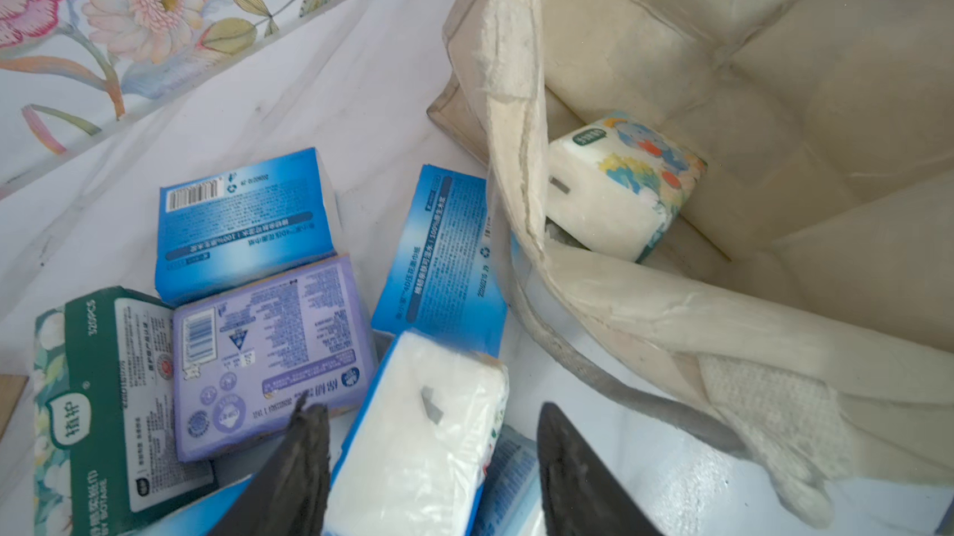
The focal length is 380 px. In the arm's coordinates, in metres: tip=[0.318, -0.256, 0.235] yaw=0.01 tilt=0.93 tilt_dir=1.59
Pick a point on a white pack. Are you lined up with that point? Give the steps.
White pack: pixel (420, 454)
Going straight down, the gripper lands at: (438, 419)
Offset right in the image ≈ -0.008 m
Offset up in the image ≈ -0.013 m
Image right, in the arm's axes = (cos(yaw), sin(yaw)) = (cos(0.01), sin(0.01)) = (1.000, 0.010)
Image up, in the arm's axes = (-sin(yaw), cos(yaw)) = (-0.010, 1.000)
Move = offset right × image right + offset up × image up = -0.008 × (1.000, 0.010) + (-0.013) × (-0.010, 1.000) = (-0.008, -0.013) m
Target = tip + move = (0.318, -0.256) + (-0.008, -0.013) = (0.310, -0.269) m
Length of the move = √((-0.008)² + (-0.013)²) = 0.015 m
Lined up (within 0.02 m)? 0.015 < 0.02, so yes
